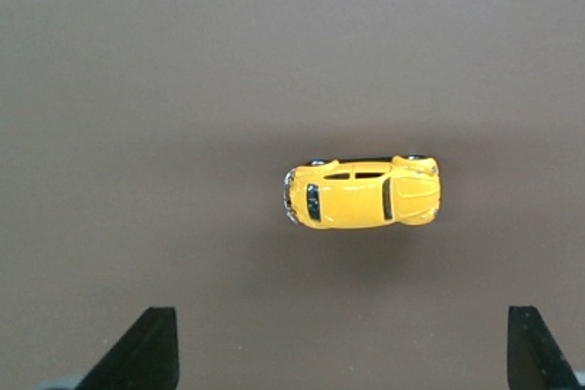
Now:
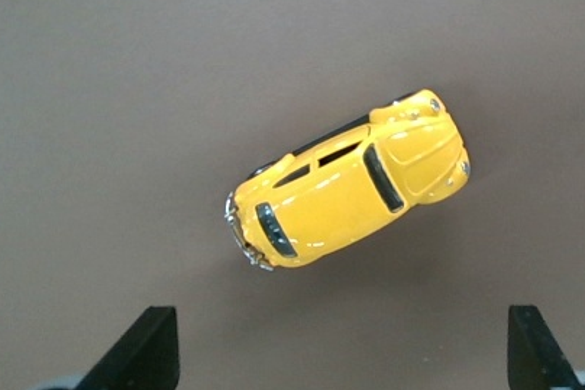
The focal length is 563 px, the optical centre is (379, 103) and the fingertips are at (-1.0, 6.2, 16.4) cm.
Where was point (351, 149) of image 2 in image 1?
[377, 175]
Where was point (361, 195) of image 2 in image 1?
[371, 203]
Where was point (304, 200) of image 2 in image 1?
[338, 192]
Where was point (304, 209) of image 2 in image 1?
[335, 197]
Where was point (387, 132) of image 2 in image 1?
[400, 174]
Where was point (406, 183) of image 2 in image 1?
[398, 207]
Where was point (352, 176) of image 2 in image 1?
[371, 190]
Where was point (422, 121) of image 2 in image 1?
[422, 176]
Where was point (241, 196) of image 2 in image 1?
[299, 173]
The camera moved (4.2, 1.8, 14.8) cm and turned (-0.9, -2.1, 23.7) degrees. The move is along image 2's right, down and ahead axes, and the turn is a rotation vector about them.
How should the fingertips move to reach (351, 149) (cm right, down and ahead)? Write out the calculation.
In image 1: (377, 175)
Lens distortion: small
With the camera's turn undone = (377, 175) rotated by (0.9, 2.1, -23.7) degrees = (424, 157)
Parallax in x = 424 - 351 = 73 px
Pixels from centre = 424 - 379 = 45 px
Depth = (focal length * move right - pixels from centre * move ahead) / parallax = (563 * 4.2 - 45 * 14.8) / 73 = (2364.6 - 666) / 73 = 1698.6 / 73 = 23.3 cm
Right of the camera = (x - centre x) * depth / focal length = (351 - 379) * 23.3 / 563 = -1.2 cm
Down from the camera = (y - centre y) * depth / focal length = (149 - 103) * 23.3 / 563 = 1.9 cm
Offset = (right, down, depth) - fingertips = (-1.2, 1.9, 23.3) - (-1.0, 6.2, 16.4) = (-0.2, -4.3, 6.9) cm
Between the fingers? no
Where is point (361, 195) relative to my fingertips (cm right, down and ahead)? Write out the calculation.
In image 1: (371, 203)
Lens distortion: small
With the camera's turn undone = (371, 203) rotated by (0.9, 2.1, -23.7) degrees = (430, 185)
Parallax in x = 430 - 361 = 69 px
Pixels from centre = 430 - 379 = 51 px
Depth = (focal length * move right - pixels from centre * move ahead) / parallax = (563 * 4.2 - 51 * 14.8) / 69 = (2364.6 - 754.8) / 69 = 1609.8 / 69 = 23.3 cm
Right of the camera = (x - centre x) * depth / focal length = (361 - 379) * 23.3 / 563 = -0.7 cm
Down from the camera = (y - centre y) * depth / focal length = (195 - 103) * 23.3 / 563 = 3.8 cm
Offset = (right, down, depth) - fingertips = (-0.7, 3.8, 23.3) - (-1.0, 6.2, 16.4) = (0.3, -2.4, 6.9) cm
Between the fingers? no
